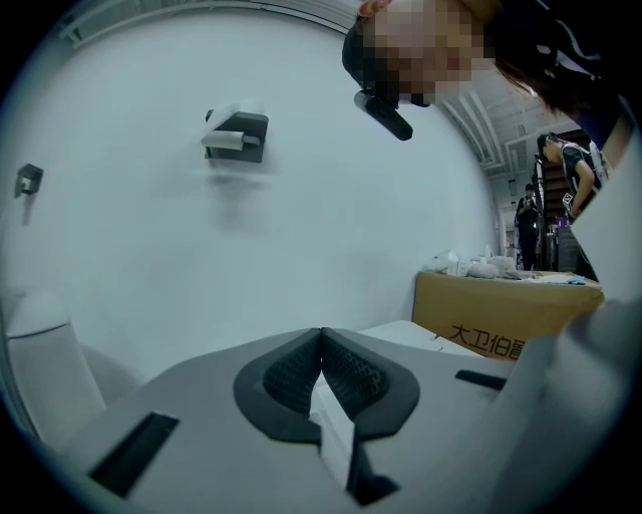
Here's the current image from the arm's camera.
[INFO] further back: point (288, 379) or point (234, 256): Point (234, 256).
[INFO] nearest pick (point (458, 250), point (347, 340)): Point (347, 340).
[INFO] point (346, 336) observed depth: 9 centimetres.
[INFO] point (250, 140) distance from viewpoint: 32 centimetres.
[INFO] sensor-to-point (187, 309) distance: 34 centimetres.
